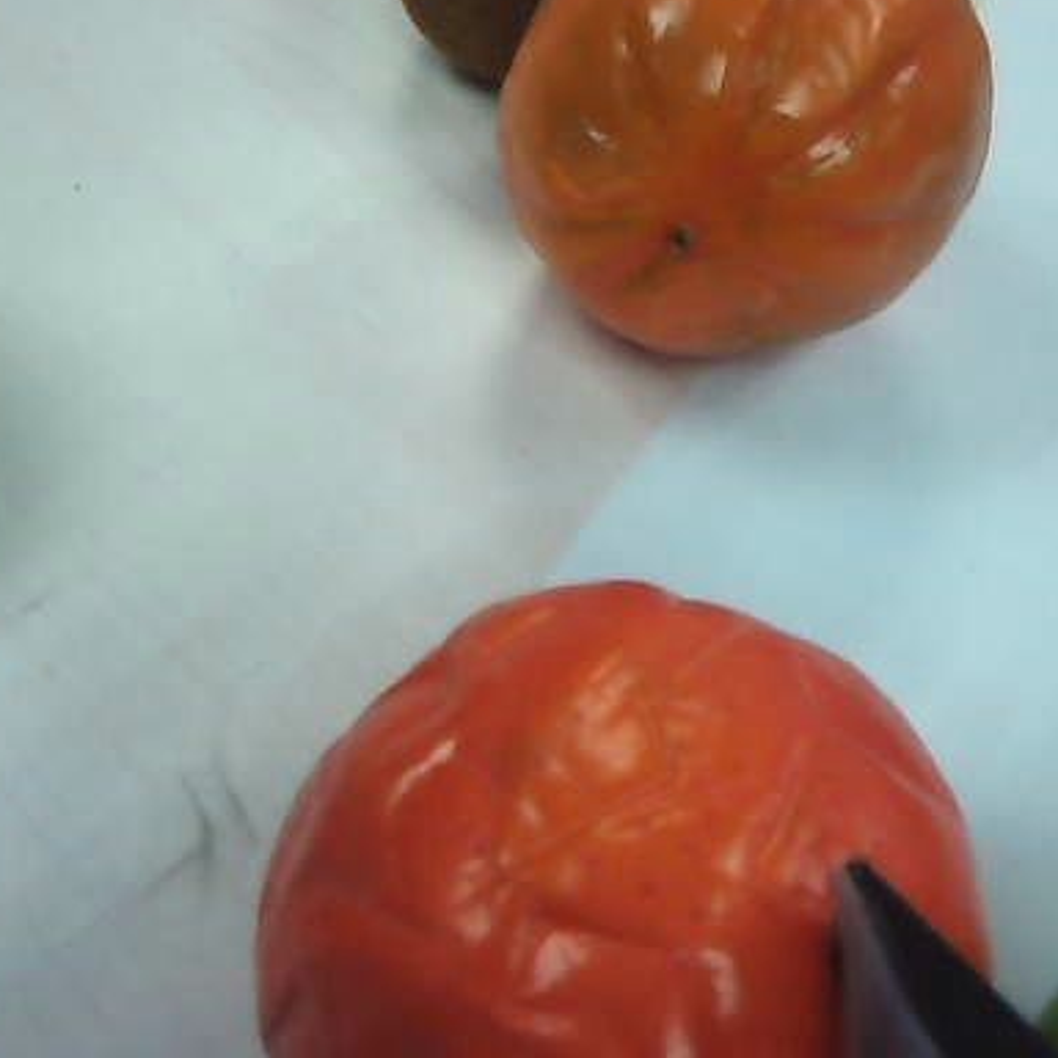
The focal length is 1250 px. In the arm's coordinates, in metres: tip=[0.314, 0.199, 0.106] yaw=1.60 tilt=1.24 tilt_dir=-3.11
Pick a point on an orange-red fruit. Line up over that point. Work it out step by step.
Orange-red fruit: at (613, 838)
Spot straight below the gripper: (362, 955)
Offset right in the picture ≈ 0.021 m
Offset up in the picture ≈ 0.008 m
Picture right, in the arm's axes = (cos(yaw), sin(yaw)) = (cos(1.60), sin(1.60)) = (-0.029, 1.000)
Picture up, in the arm's axes = (-sin(yaw), cos(yaw)) = (-1.000, -0.029)
Move = offset right × picture right + offset up × picture up = 0.021 × (-0.029, 1.000) + 0.008 × (-1.000, -0.029) = (-0.009, 0.021) m
Goal = tip + move = (0.314, 0.199) + (-0.009, 0.021) = (0.305, 0.220) m
Length of the move = √((-0.009)² + 0.021²) = 0.023 m
Lined up already (within 0.02 m)? 0.023 ≥ 0.02, so no
